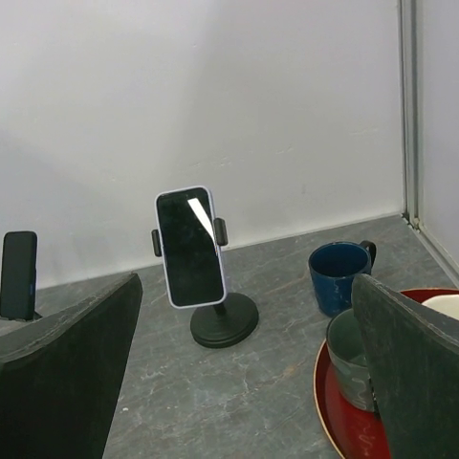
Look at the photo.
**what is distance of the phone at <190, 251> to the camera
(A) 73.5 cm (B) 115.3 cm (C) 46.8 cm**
C

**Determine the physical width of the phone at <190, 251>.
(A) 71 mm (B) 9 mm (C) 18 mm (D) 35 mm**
A

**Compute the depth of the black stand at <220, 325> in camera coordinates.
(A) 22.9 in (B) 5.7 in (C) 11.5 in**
A

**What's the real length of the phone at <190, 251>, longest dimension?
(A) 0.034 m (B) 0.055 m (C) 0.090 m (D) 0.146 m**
D

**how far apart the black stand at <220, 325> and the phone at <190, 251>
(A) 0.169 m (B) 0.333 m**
A

